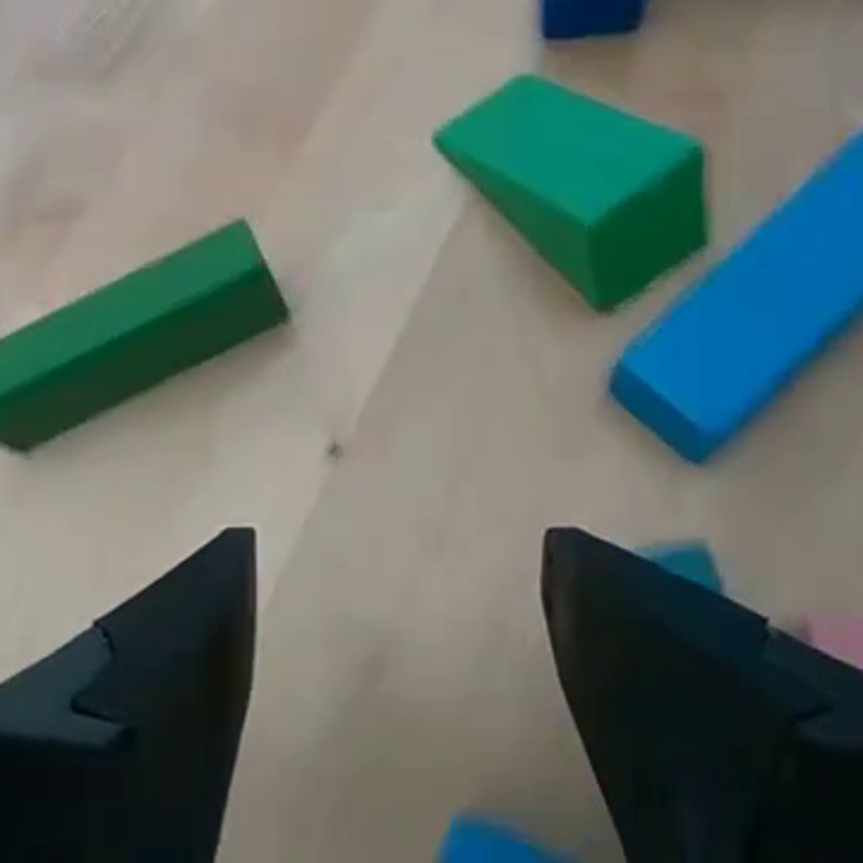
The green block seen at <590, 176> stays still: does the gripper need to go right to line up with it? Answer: Yes.
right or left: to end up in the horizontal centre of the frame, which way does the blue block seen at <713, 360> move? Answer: Left.
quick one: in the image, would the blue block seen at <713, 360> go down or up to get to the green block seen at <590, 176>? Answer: Up.
